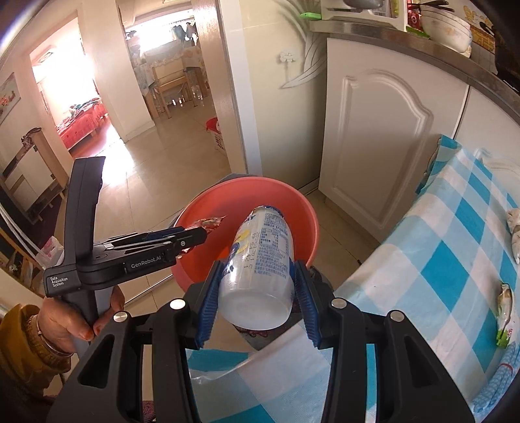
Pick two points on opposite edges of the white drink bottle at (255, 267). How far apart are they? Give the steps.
Physical size ≈ 3.4 cm
Edge pixels: (226, 265), (290, 271)
Size in pixels = √((290 − 226)² + (271 − 265)²) = 64 px
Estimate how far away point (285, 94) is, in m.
0.560
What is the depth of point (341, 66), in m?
0.412
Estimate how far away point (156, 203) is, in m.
1.103
